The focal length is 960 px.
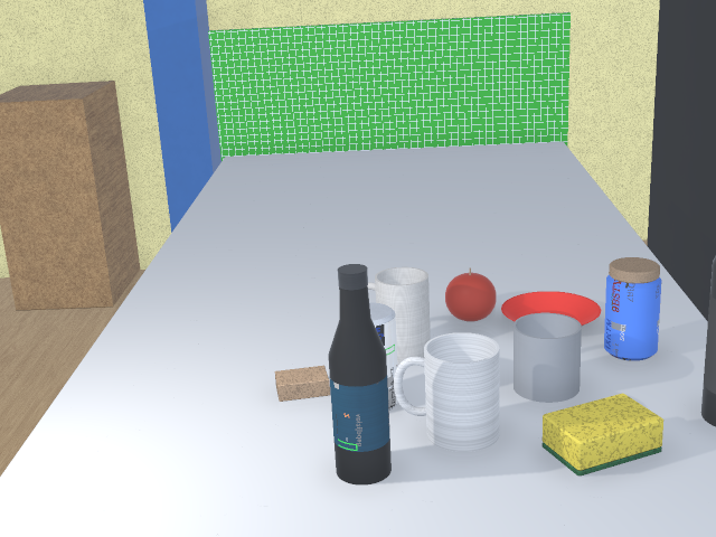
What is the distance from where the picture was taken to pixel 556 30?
2.401m

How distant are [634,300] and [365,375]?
1.421 feet

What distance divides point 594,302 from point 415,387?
0.338 m

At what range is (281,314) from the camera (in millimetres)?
1472

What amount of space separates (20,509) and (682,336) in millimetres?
874

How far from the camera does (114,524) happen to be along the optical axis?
96.9 cm

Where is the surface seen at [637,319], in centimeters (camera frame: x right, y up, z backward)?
(35.7, -6.5, -123.2)

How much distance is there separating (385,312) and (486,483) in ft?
0.790

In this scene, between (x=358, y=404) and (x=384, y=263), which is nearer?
(x=358, y=404)

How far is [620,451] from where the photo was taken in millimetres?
1018

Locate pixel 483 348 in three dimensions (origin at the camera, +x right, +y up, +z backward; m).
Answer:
(0.143, -0.091, -1.097)

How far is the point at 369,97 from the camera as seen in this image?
247.1cm

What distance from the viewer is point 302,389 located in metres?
1.201

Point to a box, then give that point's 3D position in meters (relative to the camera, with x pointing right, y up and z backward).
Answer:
[302,383], at (-0.069, -0.143, -1.198)

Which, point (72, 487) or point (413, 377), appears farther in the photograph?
point (413, 377)

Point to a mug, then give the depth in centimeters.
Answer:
[458,391], 104.0 centimeters

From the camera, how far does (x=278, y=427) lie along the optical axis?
3.736 ft

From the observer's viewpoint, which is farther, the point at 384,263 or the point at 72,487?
the point at 384,263

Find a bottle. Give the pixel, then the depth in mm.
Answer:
[358,386], 974 mm

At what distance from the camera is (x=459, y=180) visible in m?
2.176
